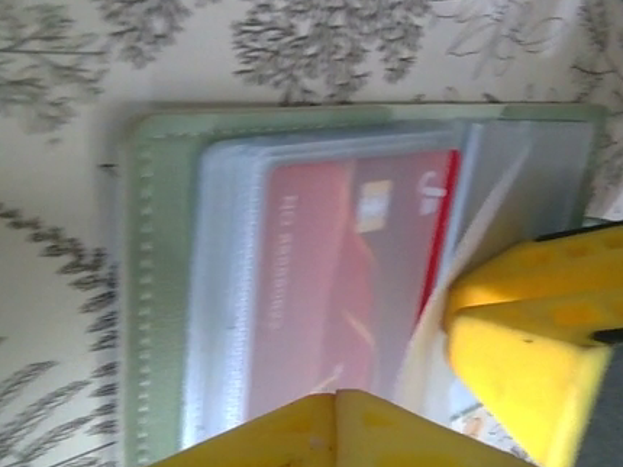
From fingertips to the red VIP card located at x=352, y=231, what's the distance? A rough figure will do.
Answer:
4 cm
